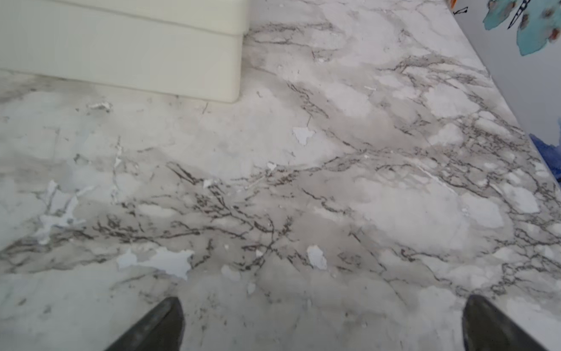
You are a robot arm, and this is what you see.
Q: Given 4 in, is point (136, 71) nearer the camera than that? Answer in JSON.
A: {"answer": false}
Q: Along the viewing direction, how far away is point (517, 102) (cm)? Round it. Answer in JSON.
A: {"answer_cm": 32}
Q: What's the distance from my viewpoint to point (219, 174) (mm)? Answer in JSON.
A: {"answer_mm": 176}
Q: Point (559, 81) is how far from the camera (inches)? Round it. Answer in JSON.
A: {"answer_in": 11}
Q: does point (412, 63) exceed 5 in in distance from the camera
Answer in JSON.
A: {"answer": true}
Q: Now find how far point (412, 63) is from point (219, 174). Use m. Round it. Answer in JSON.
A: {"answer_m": 0.21}
